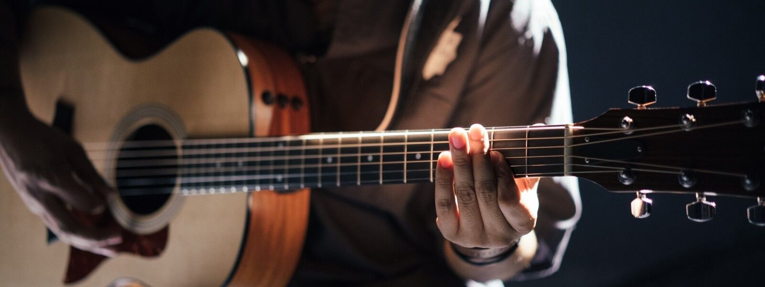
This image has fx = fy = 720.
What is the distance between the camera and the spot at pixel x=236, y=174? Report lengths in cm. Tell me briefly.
Roughly 72.5 centimeters from the viewpoint.

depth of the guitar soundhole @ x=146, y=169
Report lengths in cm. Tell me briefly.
78.6 centimeters.

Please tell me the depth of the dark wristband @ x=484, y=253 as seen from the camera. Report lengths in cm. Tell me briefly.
Close to 70.2 centimeters.

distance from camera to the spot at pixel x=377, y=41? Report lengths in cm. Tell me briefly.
Maybe 77.8 centimeters.

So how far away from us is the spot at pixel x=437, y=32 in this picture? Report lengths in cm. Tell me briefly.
Somewhere near 71.9 centimeters.

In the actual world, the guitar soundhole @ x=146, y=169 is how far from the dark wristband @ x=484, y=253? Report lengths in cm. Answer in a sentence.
They're about 37.4 centimeters apart.

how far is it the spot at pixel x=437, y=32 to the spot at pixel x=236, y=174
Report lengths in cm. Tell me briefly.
Somewhere around 24.6 centimeters.

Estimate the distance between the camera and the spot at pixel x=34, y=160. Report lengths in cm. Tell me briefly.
Depth: 77.4 centimeters.

